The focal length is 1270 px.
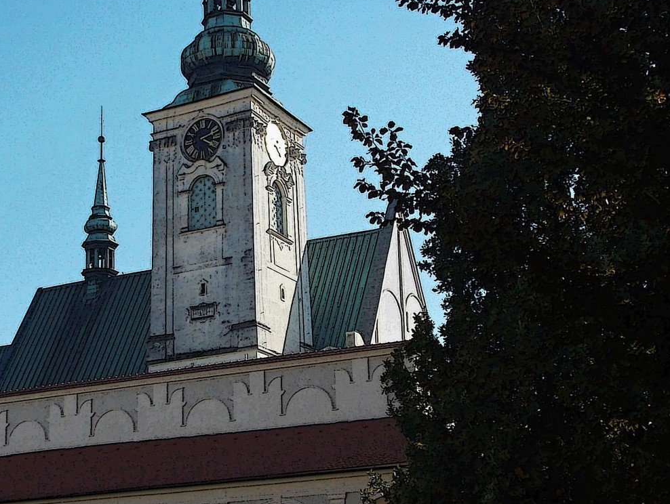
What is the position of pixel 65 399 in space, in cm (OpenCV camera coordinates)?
(-878, 482, 4085)

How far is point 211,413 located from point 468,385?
20067mm

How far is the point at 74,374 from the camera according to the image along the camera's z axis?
59.2 metres

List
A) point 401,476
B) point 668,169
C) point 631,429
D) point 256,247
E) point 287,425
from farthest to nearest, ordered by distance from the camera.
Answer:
point 256,247, point 287,425, point 401,476, point 631,429, point 668,169

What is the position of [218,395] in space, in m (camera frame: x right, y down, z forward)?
(-3.55, 4.38, 38.47)

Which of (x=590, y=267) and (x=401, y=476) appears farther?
(x=401, y=476)

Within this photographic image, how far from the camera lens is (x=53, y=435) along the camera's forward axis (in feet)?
133

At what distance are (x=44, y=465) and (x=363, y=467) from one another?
1196 cm

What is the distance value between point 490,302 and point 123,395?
19865 millimetres

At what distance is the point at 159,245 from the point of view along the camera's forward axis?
58.3m

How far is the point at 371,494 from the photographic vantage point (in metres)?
31.9

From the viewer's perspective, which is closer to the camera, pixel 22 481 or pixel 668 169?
pixel 668 169

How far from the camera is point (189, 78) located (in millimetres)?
61499

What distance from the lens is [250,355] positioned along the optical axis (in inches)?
2152

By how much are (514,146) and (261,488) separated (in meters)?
22.2

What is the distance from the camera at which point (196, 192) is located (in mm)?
58744

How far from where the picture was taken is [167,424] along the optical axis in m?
38.9

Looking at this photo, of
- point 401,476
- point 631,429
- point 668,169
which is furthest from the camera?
point 401,476

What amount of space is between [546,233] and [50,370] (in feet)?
169

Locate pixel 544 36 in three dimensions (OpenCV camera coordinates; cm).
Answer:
(189, -196, 1196)

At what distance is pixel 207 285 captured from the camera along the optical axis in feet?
186

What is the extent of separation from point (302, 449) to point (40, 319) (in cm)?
3214

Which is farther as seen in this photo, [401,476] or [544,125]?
[401,476]
